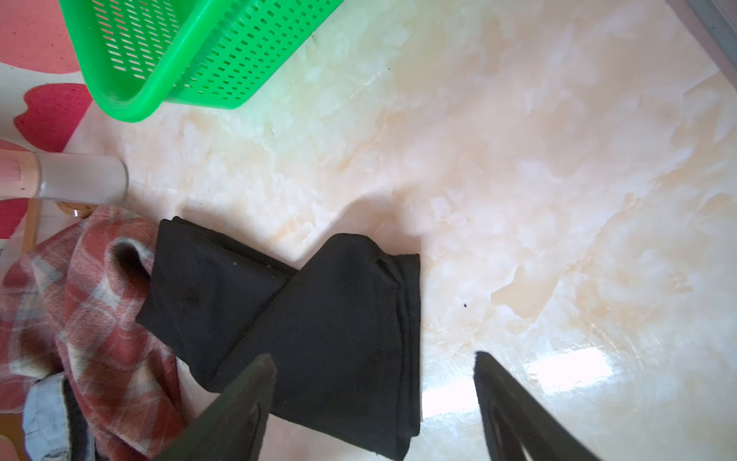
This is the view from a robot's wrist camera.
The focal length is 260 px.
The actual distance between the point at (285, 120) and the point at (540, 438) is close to 26.9 cm.
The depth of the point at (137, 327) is 32.0 cm.
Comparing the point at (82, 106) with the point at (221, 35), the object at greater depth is the point at (82, 106).
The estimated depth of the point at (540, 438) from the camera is 6.0 cm.
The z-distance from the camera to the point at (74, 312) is 30.7 cm.
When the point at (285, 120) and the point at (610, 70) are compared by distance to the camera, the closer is the point at (610, 70).
